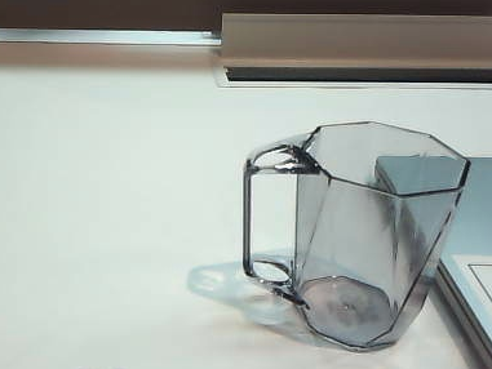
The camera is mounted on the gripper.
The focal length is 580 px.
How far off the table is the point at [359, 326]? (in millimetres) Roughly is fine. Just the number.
17
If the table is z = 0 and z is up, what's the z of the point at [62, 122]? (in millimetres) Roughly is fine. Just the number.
0
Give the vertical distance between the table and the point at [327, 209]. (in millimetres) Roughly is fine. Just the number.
84
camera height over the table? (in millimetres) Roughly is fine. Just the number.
238
